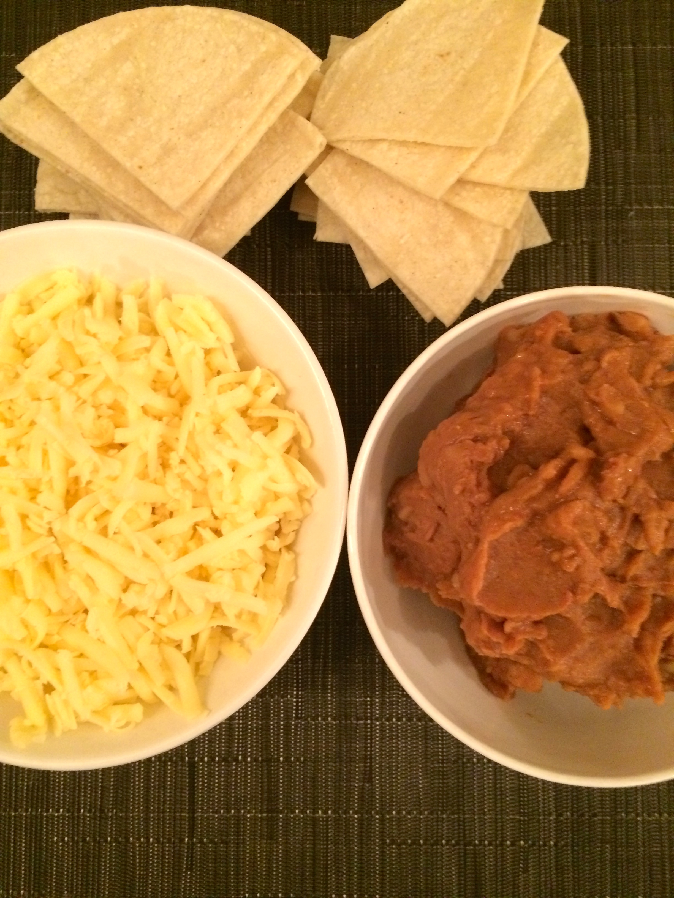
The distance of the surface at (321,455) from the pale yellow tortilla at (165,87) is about 14 cm.
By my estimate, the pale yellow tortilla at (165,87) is 33 cm from the camera.
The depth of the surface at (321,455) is 32 cm.
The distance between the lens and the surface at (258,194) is 34 cm.
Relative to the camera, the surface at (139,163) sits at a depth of 33 cm.
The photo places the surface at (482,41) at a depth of 34 cm.
